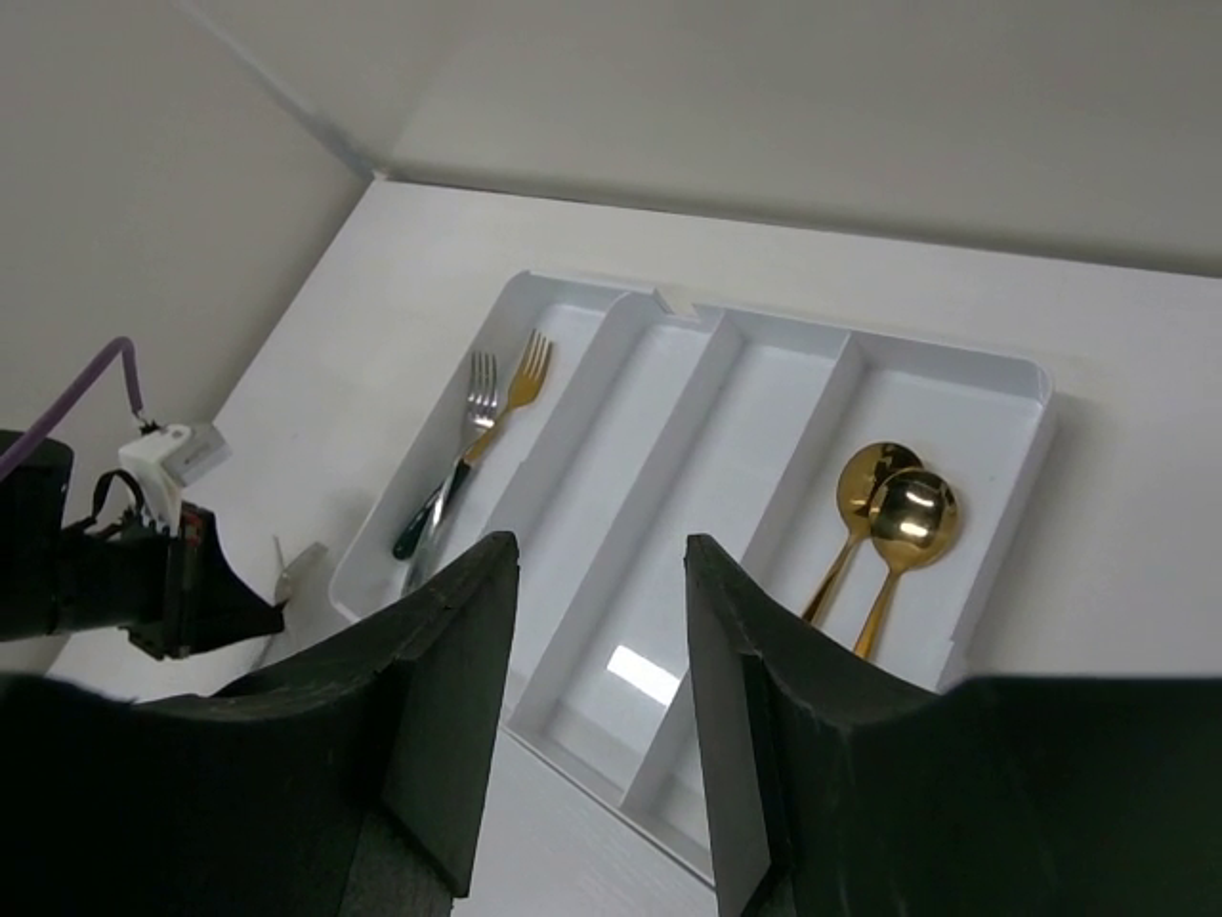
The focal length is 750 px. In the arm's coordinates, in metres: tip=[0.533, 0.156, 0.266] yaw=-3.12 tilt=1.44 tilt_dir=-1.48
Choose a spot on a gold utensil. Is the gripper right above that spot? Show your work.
Gold utensil: at (913, 511)
Going straight down, the gripper lands at: (882, 750)
Error right in the image ≈ 0.037 m
Error up in the image ≈ 0.096 m
Image right, in the arm's axes = (cos(yaw), sin(yaw)) = (cos(-3.12), sin(-3.12)) = (-1.000, -0.022)
Image up, in the arm's axes = (-sin(yaw), cos(yaw)) = (0.022, -1.000)
Move = error right × image right + error up × image up = 0.037 × (-1.000, -0.022) + 0.096 × (0.022, -1.000) = (-0.035, -0.097) m
New position = tip + move = (0.533, 0.156) + (-0.035, -0.097) = (0.498, 0.059) m
Distance to move = √((-0.035)² + (-0.097)²) = 0.103 m
Lined up (within 0.02 m)? 0.103 ≥ 0.02, so no
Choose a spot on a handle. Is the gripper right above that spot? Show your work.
Handle: at (888, 587)
Going straight down, the gripper lands at: (882, 750)
Error right in the image ≈ 0.017 m
Error up in the image ≈ 0.071 m
Image right, in the arm's axes = (cos(yaw), sin(yaw)) = (cos(-3.12), sin(-3.12)) = (-1.000, -0.022)
Image up, in the arm's axes = (-sin(yaw), cos(yaw)) = (0.022, -1.000)
Move = error right × image right + error up × image up = 0.017 × (-1.000, -0.022) + 0.071 × (0.022, -1.000) = (-0.015, -0.071) m
New position = tip + move = (0.533, 0.156) + (-0.015, -0.071) = (0.518, 0.085) m
Distance to move = √((-0.015)² + (-0.071)²) = 0.073 m
Lined up (within 0.02 m)? 0.073 ≥ 0.02, so no
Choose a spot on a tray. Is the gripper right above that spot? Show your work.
Tray: at (711, 419)
Going straight down, the gripper lands at: (882, 750)
Error right in the image ≈ -0.067 m
Error up in the image ≈ 0.191 m
Image right, in the arm's axes = (cos(yaw), sin(yaw)) = (cos(-3.12), sin(-3.12)) = (-1.000, -0.022)
Image up, in the arm's axes = (-sin(yaw), cos(yaw)) = (0.022, -1.000)
Move = error right × image right + error up × image up = -0.067 × (-1.000, -0.022) + 0.191 × (0.022, -1.000) = (0.071, -0.190) m
New position = tip + move = (0.533, 0.156) + (0.071, -0.190) = (0.604, -0.034) m
Distance to move = √(0.071² + (-0.190)²) = 0.203 m
Lined up (within 0.02 m)? 0.203 ≥ 0.02, so no
